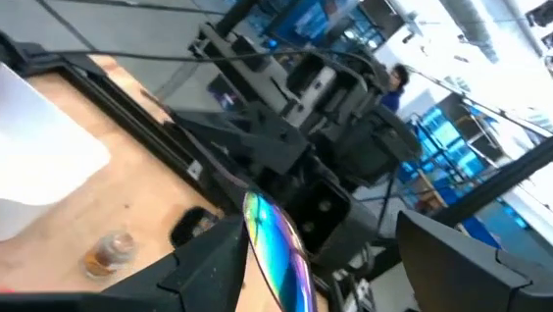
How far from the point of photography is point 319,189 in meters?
0.225

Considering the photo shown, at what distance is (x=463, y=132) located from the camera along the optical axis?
14.257 ft

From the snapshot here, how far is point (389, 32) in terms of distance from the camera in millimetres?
4531

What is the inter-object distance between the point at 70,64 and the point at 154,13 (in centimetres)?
349.5

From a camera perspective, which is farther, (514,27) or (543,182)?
(543,182)

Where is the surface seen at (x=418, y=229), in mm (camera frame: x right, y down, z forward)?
(41, 21, 89)

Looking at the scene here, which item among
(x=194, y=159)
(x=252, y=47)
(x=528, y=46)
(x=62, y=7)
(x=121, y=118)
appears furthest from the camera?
(x=528, y=46)

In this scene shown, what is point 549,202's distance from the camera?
4082 mm

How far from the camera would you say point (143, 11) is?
3.402 metres

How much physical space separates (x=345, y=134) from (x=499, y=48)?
4.403 meters

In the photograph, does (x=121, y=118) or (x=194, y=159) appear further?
(x=194, y=159)

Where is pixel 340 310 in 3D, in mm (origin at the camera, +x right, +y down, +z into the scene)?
(134, 321, 642)

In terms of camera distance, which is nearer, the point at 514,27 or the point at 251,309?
the point at 251,309

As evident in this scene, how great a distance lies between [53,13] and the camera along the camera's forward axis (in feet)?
7.265

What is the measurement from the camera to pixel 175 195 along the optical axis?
58.3 centimetres

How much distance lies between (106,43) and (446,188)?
14.783ft

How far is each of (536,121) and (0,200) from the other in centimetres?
505.7

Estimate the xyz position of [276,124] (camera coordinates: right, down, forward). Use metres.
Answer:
(0.000, -0.021, 0.216)

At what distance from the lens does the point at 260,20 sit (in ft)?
3.059

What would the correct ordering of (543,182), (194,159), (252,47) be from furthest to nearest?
1. (543,182)
2. (252,47)
3. (194,159)

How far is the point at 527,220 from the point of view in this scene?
13.798 ft

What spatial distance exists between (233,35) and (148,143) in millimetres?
553

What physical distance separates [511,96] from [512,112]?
8.59 inches
